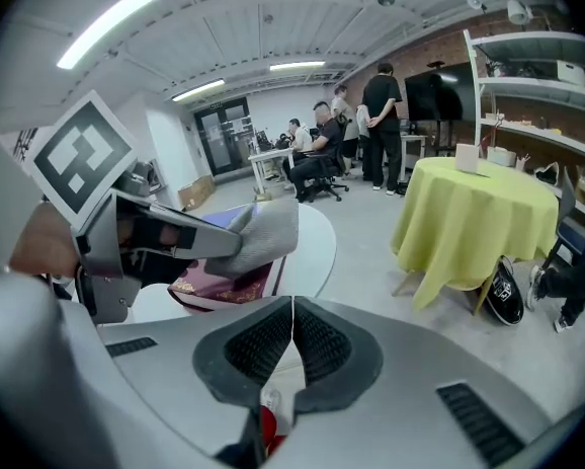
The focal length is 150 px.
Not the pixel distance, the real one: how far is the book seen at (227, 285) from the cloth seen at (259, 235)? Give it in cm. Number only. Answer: 8.5
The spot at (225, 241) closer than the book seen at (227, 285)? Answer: yes
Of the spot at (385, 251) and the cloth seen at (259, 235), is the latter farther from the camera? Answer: no
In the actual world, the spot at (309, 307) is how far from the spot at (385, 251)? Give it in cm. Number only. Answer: 122.2
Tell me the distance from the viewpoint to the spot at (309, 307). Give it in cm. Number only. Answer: 9.1
